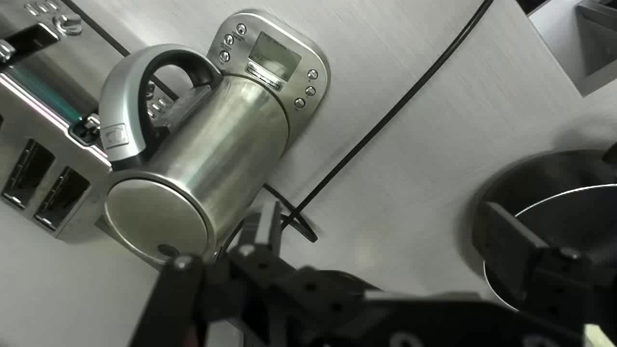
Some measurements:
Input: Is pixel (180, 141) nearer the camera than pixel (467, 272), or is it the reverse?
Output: Pixel (180, 141).
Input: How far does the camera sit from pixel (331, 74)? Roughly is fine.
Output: 19 in.
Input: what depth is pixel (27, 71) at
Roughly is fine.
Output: 17 in.
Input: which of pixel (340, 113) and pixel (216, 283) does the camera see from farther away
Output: Pixel (340, 113).
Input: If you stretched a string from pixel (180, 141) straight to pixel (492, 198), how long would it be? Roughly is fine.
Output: 17 in.
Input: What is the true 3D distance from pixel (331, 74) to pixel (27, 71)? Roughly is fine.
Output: 15 in.
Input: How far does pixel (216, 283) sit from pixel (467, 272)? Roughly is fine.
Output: 25 in.
